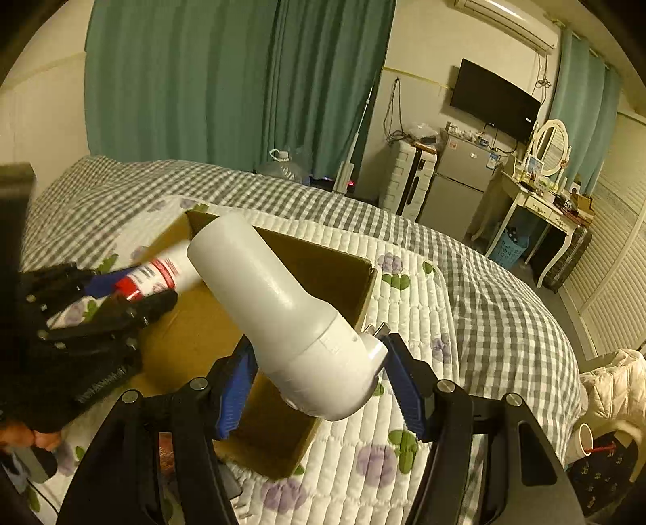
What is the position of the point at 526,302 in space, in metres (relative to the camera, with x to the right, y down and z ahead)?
(0.299, 0.046, 0.273)

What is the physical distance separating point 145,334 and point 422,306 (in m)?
0.338

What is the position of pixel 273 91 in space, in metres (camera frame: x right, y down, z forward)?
(-0.405, -1.462, 1.620)

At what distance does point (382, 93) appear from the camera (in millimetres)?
1475

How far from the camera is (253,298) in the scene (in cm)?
8.5

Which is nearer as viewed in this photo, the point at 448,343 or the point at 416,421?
the point at 416,421

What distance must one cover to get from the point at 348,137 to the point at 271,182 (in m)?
1.610

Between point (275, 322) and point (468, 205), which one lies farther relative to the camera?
point (468, 205)

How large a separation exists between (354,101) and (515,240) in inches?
65.29

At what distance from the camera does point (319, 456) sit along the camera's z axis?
0.634ft

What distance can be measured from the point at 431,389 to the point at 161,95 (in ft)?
4.614

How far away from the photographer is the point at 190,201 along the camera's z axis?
1.329ft

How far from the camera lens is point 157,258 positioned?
0.537ft

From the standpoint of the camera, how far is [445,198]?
149.4 centimetres

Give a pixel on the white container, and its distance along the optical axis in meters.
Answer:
(283, 306), 0.086 meters

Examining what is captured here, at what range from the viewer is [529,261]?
1.742 meters

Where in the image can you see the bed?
[447, 288]

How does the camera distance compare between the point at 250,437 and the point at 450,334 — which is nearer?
the point at 250,437

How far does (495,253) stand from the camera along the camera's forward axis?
1.565 meters
